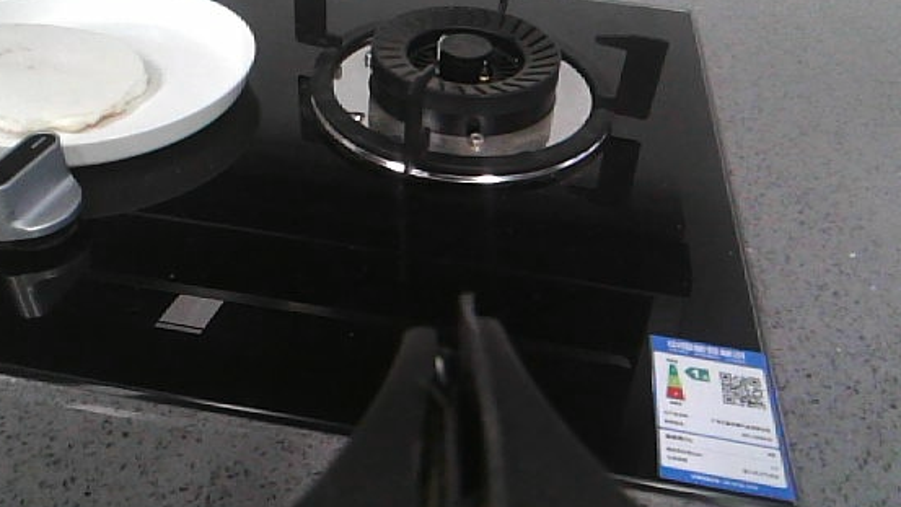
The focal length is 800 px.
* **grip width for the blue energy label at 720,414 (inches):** 1.9
